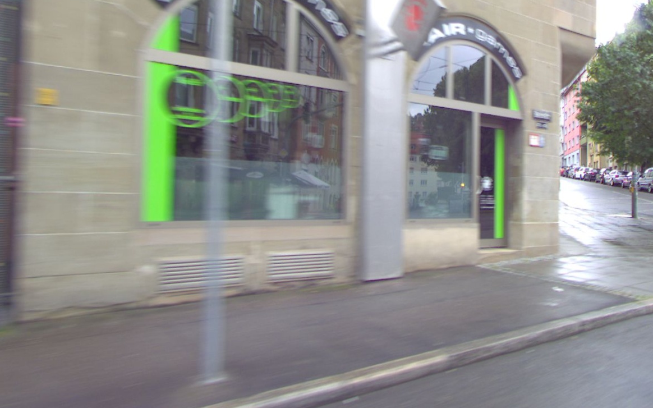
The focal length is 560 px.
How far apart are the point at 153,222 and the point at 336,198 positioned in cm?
236

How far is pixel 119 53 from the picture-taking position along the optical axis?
230 inches

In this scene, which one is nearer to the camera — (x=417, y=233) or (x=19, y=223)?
(x=19, y=223)

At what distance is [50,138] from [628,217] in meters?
18.1

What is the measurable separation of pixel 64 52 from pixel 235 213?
2.33 meters

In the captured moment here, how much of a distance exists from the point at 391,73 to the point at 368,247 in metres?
2.26

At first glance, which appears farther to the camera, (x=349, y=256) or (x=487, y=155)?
(x=487, y=155)

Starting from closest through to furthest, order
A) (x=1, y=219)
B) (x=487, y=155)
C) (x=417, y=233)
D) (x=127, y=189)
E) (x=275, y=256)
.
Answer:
(x=1, y=219)
(x=127, y=189)
(x=275, y=256)
(x=417, y=233)
(x=487, y=155)

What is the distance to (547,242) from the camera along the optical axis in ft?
31.1

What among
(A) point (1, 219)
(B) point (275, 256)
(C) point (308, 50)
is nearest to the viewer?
(A) point (1, 219)

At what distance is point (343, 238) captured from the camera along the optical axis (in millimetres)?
7246

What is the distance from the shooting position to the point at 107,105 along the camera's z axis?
5.78 metres

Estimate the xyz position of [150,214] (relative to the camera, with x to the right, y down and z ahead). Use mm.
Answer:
(-1813, 100, 6051)

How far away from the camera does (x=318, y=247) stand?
7070 mm

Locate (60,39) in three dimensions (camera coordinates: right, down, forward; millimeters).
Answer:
(-2507, -1514, 5531)

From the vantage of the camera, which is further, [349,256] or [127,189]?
[349,256]

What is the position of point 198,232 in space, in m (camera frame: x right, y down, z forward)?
(-1.36, 0.29, 6.27)

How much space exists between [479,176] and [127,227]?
5.26 m

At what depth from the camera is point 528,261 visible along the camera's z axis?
28.6 ft

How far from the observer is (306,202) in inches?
277

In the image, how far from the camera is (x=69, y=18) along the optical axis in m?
5.57

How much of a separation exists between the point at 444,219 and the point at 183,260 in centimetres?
384

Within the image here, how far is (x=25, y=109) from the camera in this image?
546 cm
